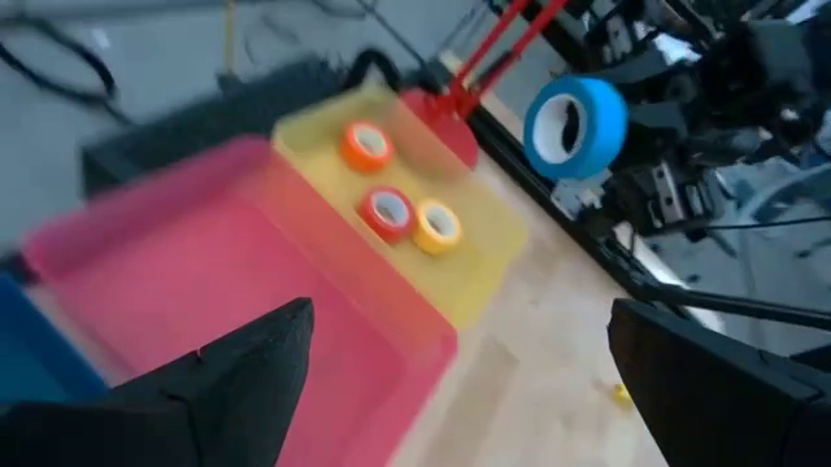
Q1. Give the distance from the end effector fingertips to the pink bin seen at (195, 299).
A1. 28.5 cm.

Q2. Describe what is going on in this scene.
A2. Dark gripper fingers reach in from the bottom of the view over a pink bin and a yellow bin on a light wooden surface. The yellow bin holds three small rolls of tape in red, orange and yellow tones, while the pink one looks empty. At the upper right, another dark mechanical arm seems to be holding a blue roll of tape.

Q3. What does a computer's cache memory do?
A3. It keeps recently or often used data close to the processor so that it can be reached quickly.

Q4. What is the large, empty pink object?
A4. A plastic bin or tray

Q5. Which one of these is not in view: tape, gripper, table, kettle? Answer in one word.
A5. Kettle

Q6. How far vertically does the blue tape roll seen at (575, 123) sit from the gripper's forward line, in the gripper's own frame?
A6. Up by 3.2 cm.

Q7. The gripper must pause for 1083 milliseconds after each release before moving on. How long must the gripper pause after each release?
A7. The gripper must pause for 1083 milliseconds after each release.

